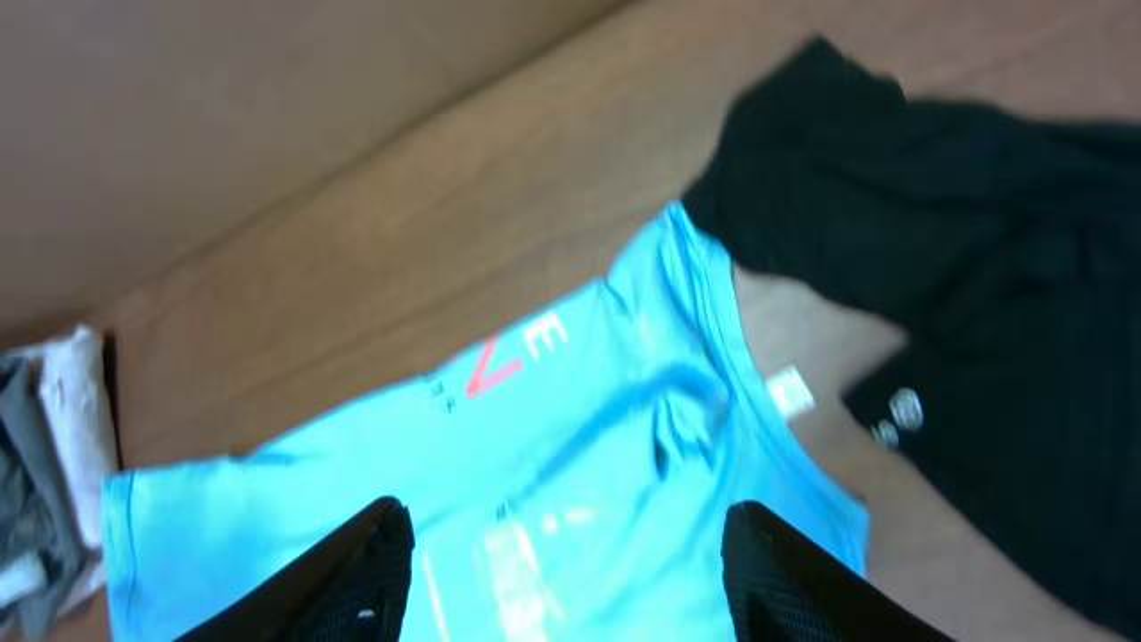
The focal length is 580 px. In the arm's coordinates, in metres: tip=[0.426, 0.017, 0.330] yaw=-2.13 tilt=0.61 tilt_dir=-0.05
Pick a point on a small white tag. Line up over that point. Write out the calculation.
Small white tag: pixel (787, 384)
Spot straight below the gripper: (720, 413)
Offset right in the picture ≈ 0.046 m
Offset up in the picture ≈ 0.021 m
Picture right, in the arm's axes = (cos(yaw), sin(yaw)) = (cos(-2.13), sin(-2.13)) = (-0.531, -0.848)
Picture up, in the arm's axes = (-sin(yaw), cos(yaw)) = (0.848, -0.531)
Move = offset right × picture right + offset up × picture up = 0.046 × (-0.531, -0.848) + 0.021 × (0.848, -0.531) = (-0.007, -0.050) m
Target = tip + move = (0.426, 0.017) + (-0.007, -0.050) = (0.419, -0.033) m
Length of the move = √((-0.007)² + (-0.050)²) = 0.050 m
Already lined up (within 0.02 m)? 0.050 ≥ 0.02, so no
